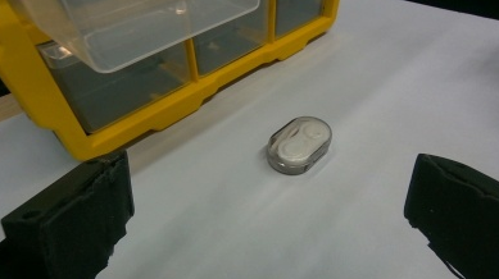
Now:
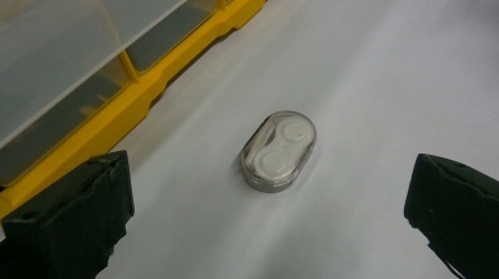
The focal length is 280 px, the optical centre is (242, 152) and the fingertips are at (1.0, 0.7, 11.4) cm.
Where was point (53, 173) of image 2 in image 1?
[123, 132]
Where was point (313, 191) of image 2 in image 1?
[324, 179]
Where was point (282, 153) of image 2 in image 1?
[301, 144]
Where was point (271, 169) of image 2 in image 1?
[290, 154]
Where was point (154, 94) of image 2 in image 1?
[207, 93]
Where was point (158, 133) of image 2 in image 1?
[204, 123]
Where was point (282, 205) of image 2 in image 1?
[295, 185]
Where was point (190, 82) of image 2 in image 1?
[236, 92]
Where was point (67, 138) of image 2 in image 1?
[137, 111]
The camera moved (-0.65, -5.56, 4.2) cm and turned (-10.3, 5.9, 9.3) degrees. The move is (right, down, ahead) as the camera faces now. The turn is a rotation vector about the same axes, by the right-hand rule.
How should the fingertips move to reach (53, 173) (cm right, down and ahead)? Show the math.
Same point in image 1: (123, 132)
Lens distortion: small
Corrected for the turn = (123, 132) rotated by (10.3, -5.9, -9.3) degrees = (78, 102)
Disparity in y = 102 - 173 = -71 px
Pixels from centre = 102 - 152 = -50 px
Depth = (focal length * move down - pixels from centre * move ahead) / disparity = (280 * (-5.56) - (-50) * 4.2) / (-71) = (-1556.8 - (-210)) / (-71) = -1346.8 / (-71) = 19.0 cm
Right of the camera: about -13.0 cm
Down from the camera: about 1.4 cm
From the fingertips = (right, down, depth) - fingertips = (-13.0, 1.4, 19.0) - (1.0, 0.7, 11.4) = (-14.0, 0.7, 7.6) cm
Between the fingers? no
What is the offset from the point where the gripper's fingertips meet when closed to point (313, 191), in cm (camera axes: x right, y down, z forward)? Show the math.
Same point in image 1: (324, 179)
Lens distortion: small
Corrected for the turn = (324, 179) rotated by (10.3, -5.9, -9.3) degrees = (293, 118)
Disparity in y = 118 - 191 = -73 px
Pixels from centre = 118 - 152 = -34 px
Depth = (focal length * move down - pixels from centre * move ahead) / disparity = (280 * (-5.56) - (-34) * 4.2) / (-73) = (-1556.8 - (-142.8)) / (-73) = -1414 / (-73) = 19.4 cm
Right of the camera = (x - centre x) * depth / focal length = (313 - 242) * 19.4 / 280 = 4.9 cm
Down from the camera = (y - centre y) * depth / focal length = (191 - 152) * 19.4 / 280 = 2.7 cm
From the fingertips = (right, down, depth) - fingertips = (4.9, 2.7, 19.4) - (1.0, 0.7, 11.4) = (3.9, 2.0, 8.0) cm
Between the fingers? no
